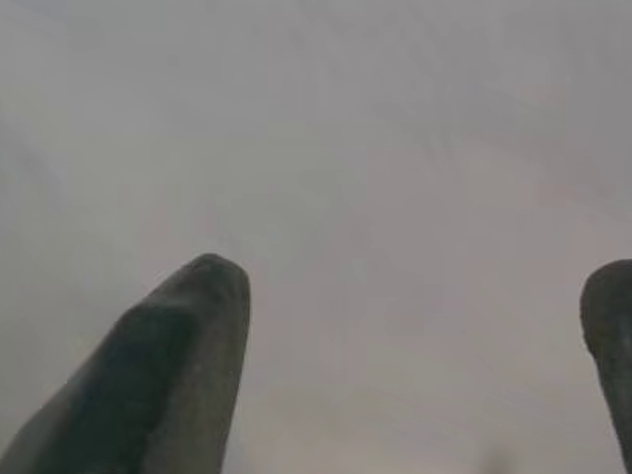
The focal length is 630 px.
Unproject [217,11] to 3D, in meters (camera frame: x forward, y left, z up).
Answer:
(0.171, 0.026, 0.059)

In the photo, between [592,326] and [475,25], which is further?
[475,25]

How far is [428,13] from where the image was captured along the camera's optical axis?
0.471 feet

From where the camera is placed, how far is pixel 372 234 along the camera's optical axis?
0.656ft

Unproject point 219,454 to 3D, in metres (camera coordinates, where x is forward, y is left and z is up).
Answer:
(0.083, 0.013, -0.029)

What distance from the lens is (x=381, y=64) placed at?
15.8 centimetres

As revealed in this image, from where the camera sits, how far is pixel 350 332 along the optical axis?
0.788 feet

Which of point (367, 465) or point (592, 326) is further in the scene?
point (367, 465)

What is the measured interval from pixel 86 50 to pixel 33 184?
0.09 m

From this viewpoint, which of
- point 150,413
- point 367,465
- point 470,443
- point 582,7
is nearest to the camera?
point 150,413

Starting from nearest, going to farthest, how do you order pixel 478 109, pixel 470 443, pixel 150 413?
pixel 150 413 < pixel 478 109 < pixel 470 443

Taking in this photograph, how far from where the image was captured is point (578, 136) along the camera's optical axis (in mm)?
145

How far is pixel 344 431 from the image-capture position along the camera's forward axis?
0.30 metres

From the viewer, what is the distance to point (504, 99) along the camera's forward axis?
0.15 metres

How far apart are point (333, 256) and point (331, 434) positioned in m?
0.13

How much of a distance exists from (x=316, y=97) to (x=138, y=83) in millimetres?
63

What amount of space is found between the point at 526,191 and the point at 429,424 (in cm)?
13.3

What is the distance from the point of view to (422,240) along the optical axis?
19.1 cm

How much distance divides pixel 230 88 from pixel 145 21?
1.16 inches

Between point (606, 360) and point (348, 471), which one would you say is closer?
point (606, 360)

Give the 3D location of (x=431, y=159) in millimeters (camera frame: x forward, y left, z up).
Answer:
(170, -32, 21)

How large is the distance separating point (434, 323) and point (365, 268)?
0.098ft

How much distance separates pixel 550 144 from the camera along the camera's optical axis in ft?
0.49
